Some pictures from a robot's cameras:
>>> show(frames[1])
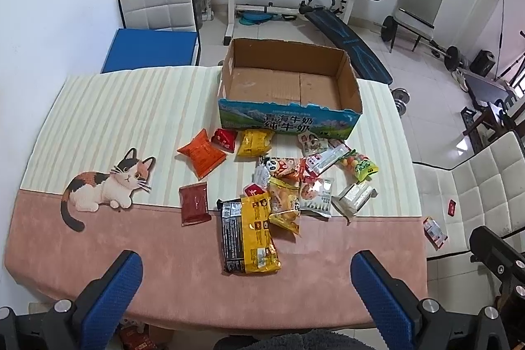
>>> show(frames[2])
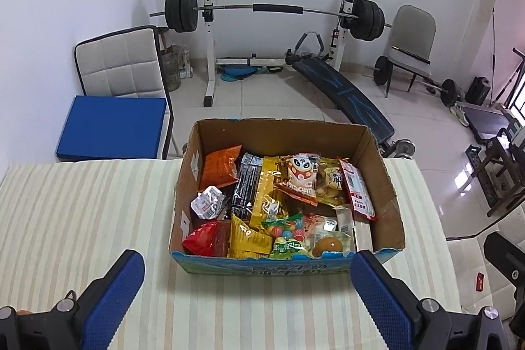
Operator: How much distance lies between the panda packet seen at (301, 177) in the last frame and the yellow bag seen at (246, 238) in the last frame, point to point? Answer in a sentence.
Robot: They're about 13.7 centimetres apart.
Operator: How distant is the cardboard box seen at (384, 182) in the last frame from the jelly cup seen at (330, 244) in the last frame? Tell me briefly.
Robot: Roughly 13.3 centimetres.
